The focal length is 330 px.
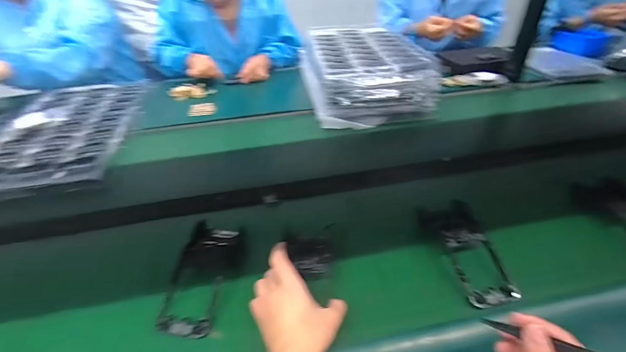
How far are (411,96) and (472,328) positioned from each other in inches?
23.83

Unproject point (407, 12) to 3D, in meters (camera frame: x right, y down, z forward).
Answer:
(0.376, -0.653, 1.316)

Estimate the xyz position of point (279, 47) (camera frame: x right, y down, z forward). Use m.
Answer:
(-0.120, -0.463, 1.187)

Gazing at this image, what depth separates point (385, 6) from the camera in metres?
1.352

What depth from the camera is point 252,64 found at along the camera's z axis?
1083 millimetres

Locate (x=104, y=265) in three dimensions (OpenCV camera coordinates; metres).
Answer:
(-0.347, 0.149, 0.547)

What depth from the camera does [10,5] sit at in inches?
42.67

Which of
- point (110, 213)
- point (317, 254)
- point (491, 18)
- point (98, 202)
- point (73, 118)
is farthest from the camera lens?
point (491, 18)

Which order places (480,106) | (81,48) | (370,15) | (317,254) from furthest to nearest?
(370,15) > (480,106) > (81,48) > (317,254)

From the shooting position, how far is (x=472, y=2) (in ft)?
4.260

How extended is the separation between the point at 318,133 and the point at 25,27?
106.1 cm

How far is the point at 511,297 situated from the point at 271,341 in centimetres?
33.7

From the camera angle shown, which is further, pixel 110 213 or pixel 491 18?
pixel 491 18

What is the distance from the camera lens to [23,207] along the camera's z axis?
69.7cm

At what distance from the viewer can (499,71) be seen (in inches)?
40.35

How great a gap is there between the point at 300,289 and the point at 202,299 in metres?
0.162

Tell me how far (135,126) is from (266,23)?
0.598 meters

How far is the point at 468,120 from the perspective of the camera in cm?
117.8

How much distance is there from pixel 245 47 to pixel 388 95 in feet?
1.998

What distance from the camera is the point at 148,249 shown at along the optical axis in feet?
1.856

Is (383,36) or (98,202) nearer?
(98,202)

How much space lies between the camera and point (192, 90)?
3.329ft
